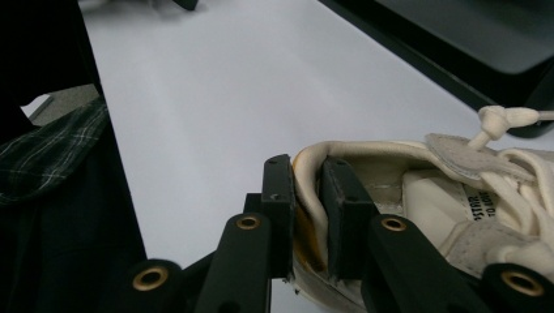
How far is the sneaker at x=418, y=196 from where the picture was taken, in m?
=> 0.119 m.
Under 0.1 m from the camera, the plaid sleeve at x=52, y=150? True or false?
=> False.
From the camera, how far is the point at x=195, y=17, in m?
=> 0.326 m.
